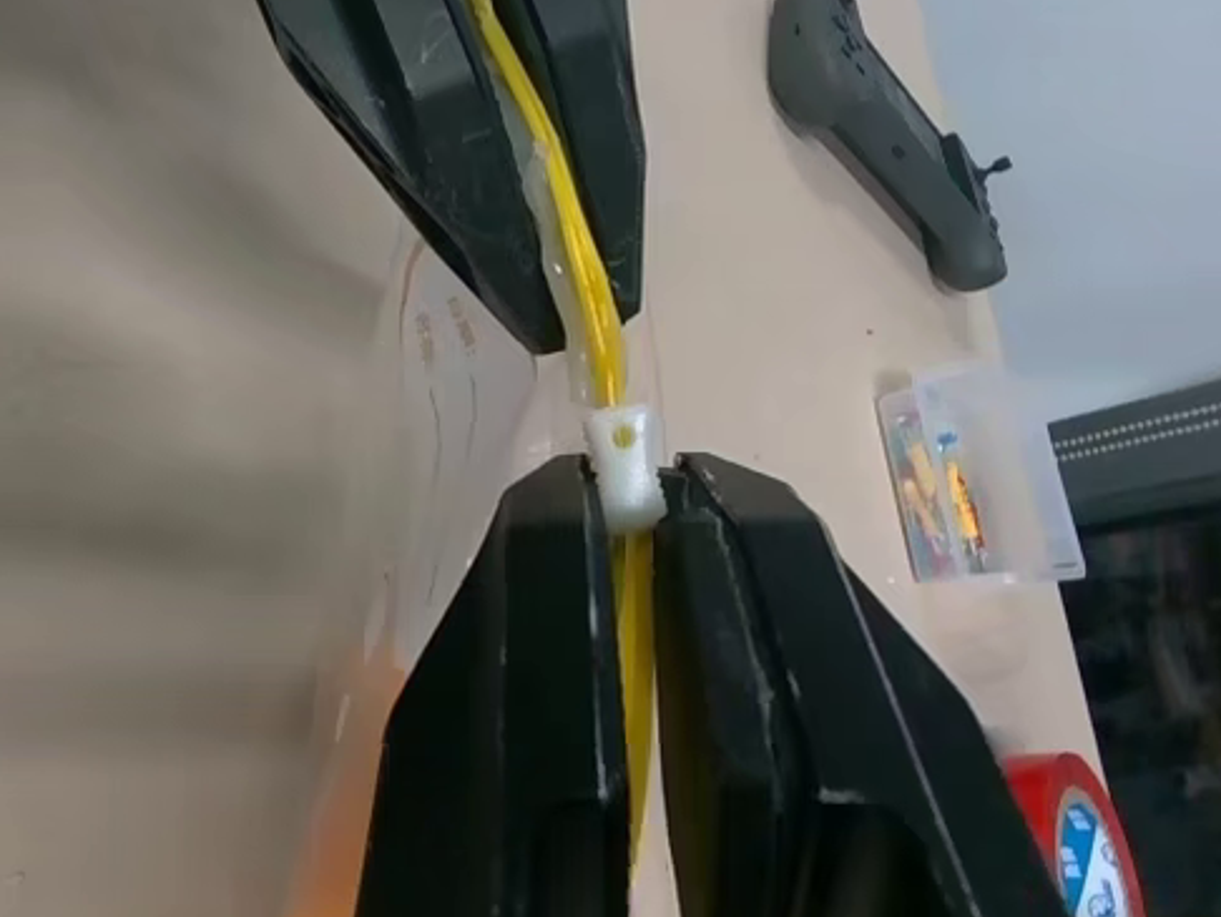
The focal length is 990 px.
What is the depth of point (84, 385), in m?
0.175
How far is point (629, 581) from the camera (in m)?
0.086
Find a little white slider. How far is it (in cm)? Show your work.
Pixel: (621, 468)
Opposite edges: (619, 408), (638, 530)
Size in pixels = √((638 − 619)² + (530 − 408)²) = 123 px
True size ≈ 1.1 cm
Depth = focal length × true size ÷ size in pixels = 990 × 1.1 ÷ 123 = 8.9 cm
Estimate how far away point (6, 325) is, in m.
0.168
